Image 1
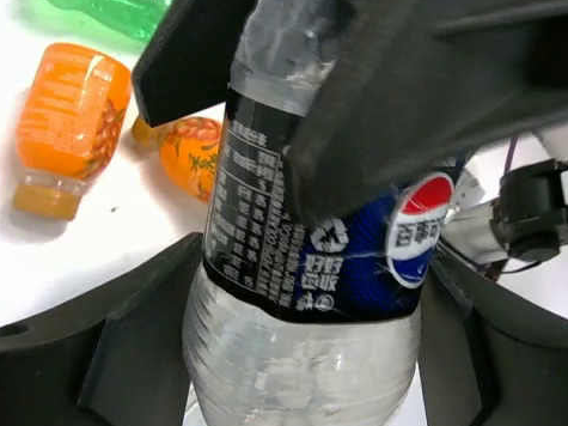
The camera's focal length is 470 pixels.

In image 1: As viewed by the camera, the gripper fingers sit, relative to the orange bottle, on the right.
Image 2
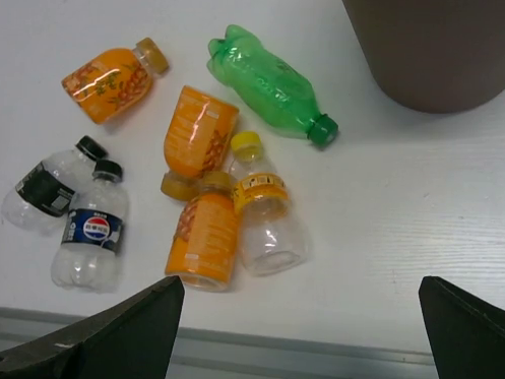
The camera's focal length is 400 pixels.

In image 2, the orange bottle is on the left.
